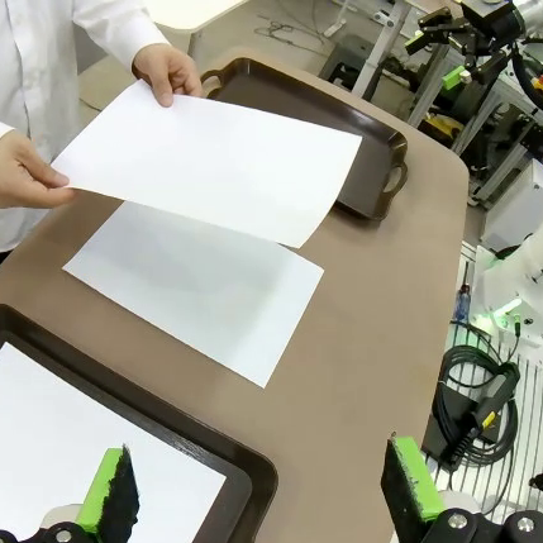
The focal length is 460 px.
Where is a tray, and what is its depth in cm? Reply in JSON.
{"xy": [251, 82], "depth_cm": 84.3}
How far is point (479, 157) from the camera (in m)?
2.145
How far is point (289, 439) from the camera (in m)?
0.525
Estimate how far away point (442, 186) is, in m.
0.842
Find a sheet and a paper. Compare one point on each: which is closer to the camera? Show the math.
Sheet: pixel (228, 291), depth ≈ 60.3 cm
Paper: pixel (253, 171), depth ≈ 44.6 cm
Depths: 44.6 < 60.3
Answer: paper
